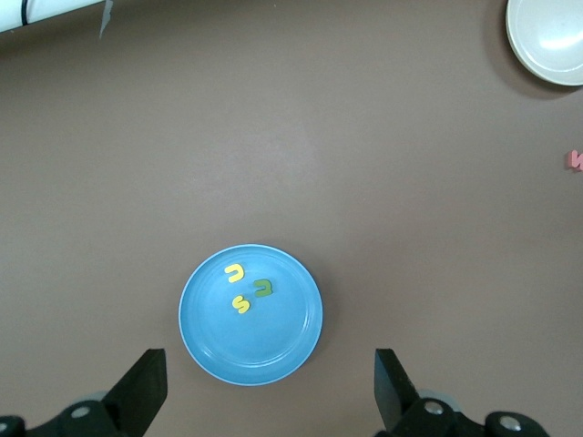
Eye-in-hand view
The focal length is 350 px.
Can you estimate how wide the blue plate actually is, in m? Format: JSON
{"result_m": 0.197}
